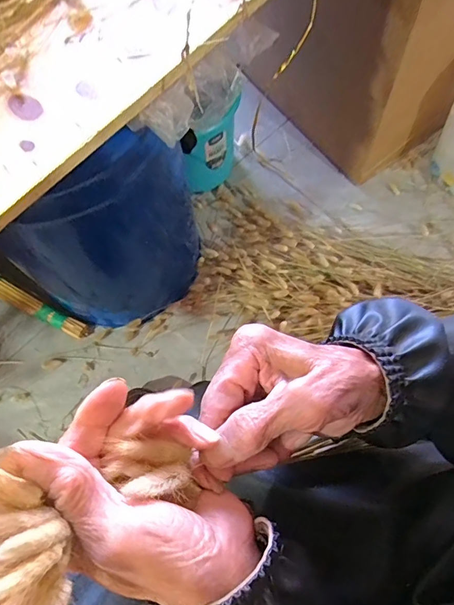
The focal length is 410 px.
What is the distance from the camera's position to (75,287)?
79.0 centimetres

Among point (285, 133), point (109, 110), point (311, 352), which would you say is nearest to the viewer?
point (311, 352)

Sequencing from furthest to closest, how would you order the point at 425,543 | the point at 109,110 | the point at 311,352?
the point at 109,110, the point at 425,543, the point at 311,352

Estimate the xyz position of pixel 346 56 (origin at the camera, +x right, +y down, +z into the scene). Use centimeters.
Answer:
(22.1, -43.2, 84.0)

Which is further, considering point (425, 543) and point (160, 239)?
point (160, 239)

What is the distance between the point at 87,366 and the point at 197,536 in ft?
2.473

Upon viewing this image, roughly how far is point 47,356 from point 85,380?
9.5 cm

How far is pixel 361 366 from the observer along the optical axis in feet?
0.755

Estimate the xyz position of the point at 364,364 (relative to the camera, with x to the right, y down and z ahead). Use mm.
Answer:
(80, 37, 233)

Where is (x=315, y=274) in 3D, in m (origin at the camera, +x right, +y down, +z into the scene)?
(0.189, -0.051, 0.894)

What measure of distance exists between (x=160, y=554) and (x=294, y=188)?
963 millimetres

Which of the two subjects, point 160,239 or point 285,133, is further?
point 285,133

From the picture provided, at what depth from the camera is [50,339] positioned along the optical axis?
905 millimetres

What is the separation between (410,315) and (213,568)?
192 mm

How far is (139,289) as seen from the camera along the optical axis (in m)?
0.870

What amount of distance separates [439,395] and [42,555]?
0.240m

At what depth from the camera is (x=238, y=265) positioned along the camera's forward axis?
90.7 cm

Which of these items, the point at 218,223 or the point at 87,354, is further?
the point at 218,223

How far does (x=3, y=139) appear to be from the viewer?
458mm

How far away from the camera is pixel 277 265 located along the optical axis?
89.8cm

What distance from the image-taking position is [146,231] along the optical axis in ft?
2.551

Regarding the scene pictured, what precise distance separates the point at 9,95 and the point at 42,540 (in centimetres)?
46.4

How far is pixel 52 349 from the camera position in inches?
35.30
